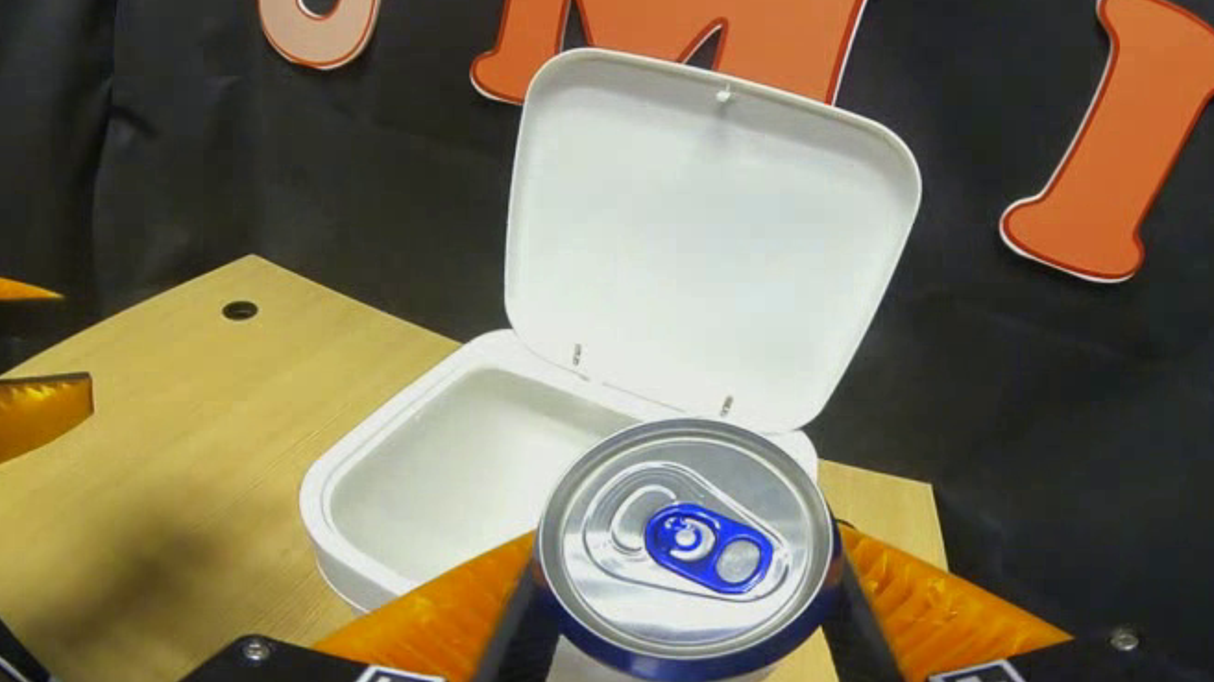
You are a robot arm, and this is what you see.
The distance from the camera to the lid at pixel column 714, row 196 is 25.1 centimetres.
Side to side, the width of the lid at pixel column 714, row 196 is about 18.0 centimetres.
